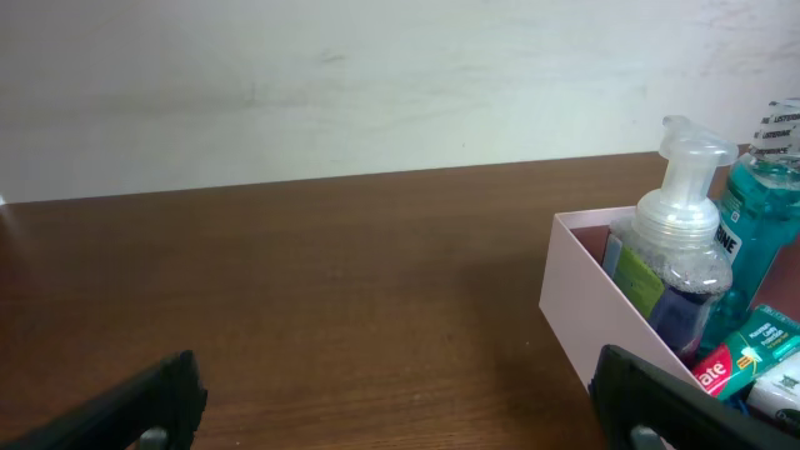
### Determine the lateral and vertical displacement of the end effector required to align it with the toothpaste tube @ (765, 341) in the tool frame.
Right: 9.3 in and down: 4.3 in

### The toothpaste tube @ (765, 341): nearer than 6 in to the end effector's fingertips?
No

